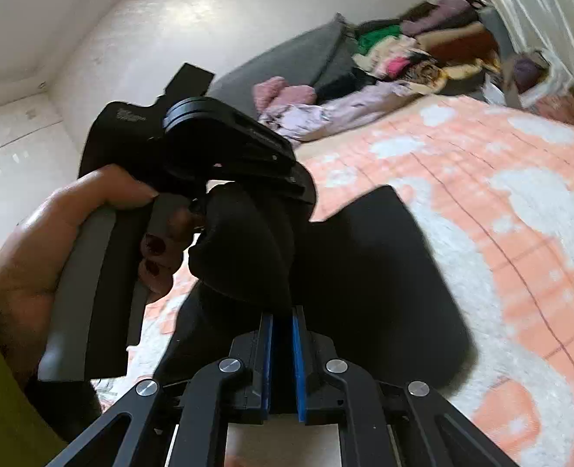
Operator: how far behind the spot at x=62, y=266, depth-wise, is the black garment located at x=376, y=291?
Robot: 10.1 cm.
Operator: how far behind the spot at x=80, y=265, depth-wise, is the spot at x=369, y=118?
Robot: 62.7 cm.
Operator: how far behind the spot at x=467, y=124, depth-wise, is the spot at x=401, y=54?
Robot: 81.7 cm.
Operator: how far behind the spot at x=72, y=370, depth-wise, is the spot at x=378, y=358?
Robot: 7.4 cm.
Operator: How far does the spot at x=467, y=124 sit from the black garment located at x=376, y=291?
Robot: 40.3 cm.
